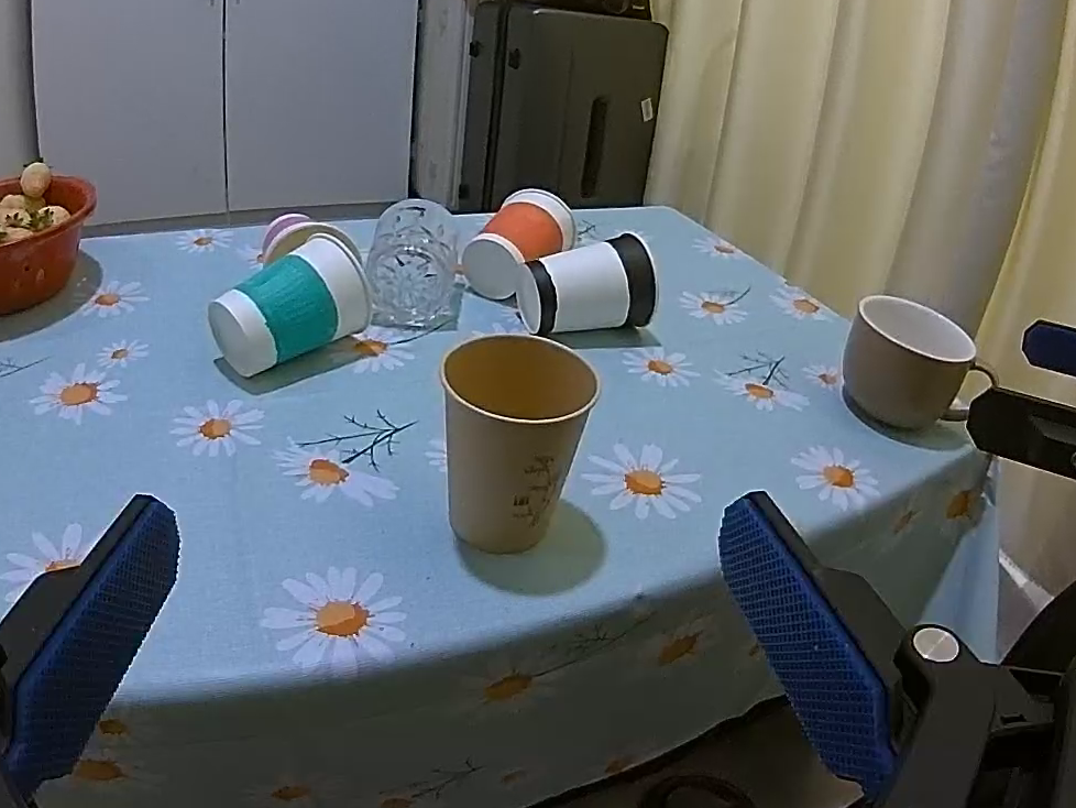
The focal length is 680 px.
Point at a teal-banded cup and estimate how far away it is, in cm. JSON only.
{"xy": [306, 298], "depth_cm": 42.1}
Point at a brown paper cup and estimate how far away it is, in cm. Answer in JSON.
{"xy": [519, 399], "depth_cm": 32.6}
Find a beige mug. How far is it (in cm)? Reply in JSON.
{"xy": [904, 363], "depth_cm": 38.4}
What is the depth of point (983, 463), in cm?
40.5
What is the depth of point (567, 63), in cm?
132.2
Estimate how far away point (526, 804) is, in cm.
37.9
